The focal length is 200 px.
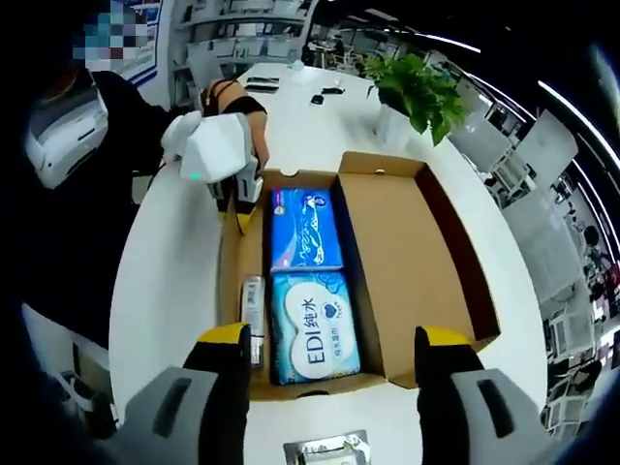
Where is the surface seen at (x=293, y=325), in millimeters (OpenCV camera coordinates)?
(-34, 98, 209)

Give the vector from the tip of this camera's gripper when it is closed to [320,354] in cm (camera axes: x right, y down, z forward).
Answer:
(-1.5, 7.1, 6.6)

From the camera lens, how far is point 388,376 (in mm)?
166

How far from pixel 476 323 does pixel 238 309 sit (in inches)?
12.48

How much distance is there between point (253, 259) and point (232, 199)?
10.0 cm

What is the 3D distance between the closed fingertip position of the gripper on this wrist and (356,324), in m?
0.117

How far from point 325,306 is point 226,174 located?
178 mm

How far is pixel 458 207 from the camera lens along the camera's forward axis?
53.0cm

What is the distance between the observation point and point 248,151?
205mm

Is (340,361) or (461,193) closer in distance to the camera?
(340,361)

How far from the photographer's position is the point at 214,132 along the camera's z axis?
0.163 m

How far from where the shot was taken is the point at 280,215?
0.282 m

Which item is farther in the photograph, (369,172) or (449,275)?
(369,172)

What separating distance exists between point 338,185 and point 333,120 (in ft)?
1.485

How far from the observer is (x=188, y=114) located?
0.139m

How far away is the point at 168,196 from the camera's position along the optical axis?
32.1cm

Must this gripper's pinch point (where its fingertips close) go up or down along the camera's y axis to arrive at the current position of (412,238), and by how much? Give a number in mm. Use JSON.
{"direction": "up", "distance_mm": 52}

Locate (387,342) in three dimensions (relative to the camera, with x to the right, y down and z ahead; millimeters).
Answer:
(67, 111, 187)

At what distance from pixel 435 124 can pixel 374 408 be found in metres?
0.688

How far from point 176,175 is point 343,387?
1.584 feet

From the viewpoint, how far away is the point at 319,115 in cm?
62.3

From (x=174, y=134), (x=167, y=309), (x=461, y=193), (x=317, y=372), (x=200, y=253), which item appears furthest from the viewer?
(x=461, y=193)

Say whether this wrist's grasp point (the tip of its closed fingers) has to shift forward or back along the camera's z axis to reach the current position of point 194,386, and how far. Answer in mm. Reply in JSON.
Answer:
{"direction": "back", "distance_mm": 83}

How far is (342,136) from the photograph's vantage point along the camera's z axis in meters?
0.571

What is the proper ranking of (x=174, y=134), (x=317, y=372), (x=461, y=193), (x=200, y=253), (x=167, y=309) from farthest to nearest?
1. (x=461, y=193)
2. (x=200, y=253)
3. (x=167, y=309)
4. (x=317, y=372)
5. (x=174, y=134)

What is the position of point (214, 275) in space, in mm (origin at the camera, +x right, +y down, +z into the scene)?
(-163, 59, 271)

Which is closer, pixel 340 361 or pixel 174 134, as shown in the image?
pixel 174 134
